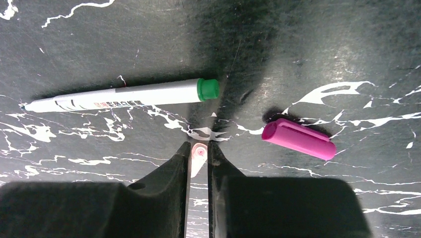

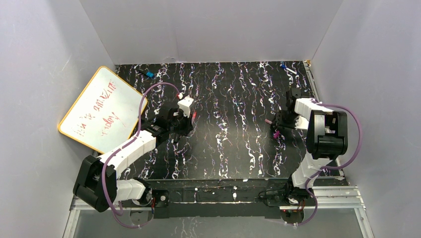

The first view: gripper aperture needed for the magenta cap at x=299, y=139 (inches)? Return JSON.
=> {"answer_in": 0.6}
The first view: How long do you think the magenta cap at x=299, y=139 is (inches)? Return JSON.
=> {"answer_in": 1.6}
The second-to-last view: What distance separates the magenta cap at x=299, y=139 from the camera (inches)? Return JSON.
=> {"answer_in": 4.5}
